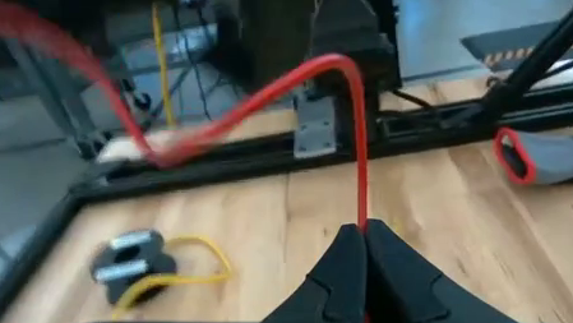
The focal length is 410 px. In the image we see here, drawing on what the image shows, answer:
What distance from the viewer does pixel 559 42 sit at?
40.0 cm

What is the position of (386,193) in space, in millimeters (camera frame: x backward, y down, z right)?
(-426, 34, 105)

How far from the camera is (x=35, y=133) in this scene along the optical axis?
2.911 metres

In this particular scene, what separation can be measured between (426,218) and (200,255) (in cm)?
22.2

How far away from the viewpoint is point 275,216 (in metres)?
0.437

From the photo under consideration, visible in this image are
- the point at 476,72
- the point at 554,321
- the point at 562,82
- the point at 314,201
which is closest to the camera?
the point at 554,321

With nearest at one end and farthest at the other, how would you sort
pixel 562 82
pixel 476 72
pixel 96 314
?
pixel 96 314
pixel 562 82
pixel 476 72

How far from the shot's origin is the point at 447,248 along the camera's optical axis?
1.130 feet

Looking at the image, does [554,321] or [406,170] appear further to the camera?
[406,170]

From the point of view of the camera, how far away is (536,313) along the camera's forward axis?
0.274 m

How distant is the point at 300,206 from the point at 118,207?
0.236 meters

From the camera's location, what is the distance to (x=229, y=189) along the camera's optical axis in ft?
1.643

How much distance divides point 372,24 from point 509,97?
0.173 m

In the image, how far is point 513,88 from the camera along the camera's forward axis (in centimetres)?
42.8

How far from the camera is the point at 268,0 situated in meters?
0.093

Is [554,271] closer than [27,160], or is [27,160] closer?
[554,271]

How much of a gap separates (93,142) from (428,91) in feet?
7.412

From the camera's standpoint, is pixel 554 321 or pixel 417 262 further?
pixel 554 321

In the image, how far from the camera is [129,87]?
2767 millimetres

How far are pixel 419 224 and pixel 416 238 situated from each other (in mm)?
18

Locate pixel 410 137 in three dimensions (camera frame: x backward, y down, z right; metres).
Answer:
(-0.469, -0.028, 0.144)

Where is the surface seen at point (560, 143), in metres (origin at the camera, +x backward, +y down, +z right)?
(-0.380, -0.018, 0.269)

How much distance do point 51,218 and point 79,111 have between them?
208.1cm
